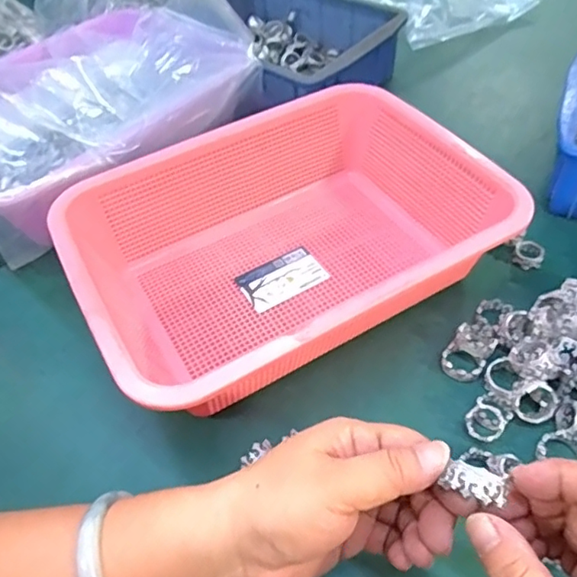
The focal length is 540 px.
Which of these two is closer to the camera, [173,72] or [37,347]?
[37,347]

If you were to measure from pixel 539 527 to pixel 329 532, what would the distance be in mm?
99

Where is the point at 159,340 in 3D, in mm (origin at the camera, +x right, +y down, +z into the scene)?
(-95, 38, 397)

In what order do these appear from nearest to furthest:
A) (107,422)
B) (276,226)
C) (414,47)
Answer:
(107,422), (276,226), (414,47)

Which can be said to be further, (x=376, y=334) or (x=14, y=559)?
(x=376, y=334)

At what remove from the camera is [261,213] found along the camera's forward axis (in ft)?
1.625

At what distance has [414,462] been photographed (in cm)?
23.8

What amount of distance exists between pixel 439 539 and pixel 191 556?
11.1 cm

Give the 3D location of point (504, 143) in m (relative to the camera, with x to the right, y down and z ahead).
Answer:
(0.221, -0.148, 0.553)

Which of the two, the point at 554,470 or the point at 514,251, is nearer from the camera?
the point at 554,470

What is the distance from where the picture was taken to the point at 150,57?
53.2cm

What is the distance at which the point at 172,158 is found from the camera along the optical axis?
438 millimetres

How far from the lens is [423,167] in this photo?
1.477ft

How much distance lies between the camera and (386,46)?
23.26 inches

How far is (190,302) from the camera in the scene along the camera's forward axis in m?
0.435

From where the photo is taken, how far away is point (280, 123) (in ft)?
1.541

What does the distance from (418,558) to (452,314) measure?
20.8cm

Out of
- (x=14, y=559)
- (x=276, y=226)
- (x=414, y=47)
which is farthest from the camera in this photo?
(x=414, y=47)

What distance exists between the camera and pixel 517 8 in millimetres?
696

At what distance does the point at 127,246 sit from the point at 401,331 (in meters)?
0.233

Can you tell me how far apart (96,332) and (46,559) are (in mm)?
121

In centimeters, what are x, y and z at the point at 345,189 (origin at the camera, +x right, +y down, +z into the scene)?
(5.4, -9.3, 51.2)

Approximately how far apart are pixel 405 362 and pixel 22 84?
43.5 centimetres
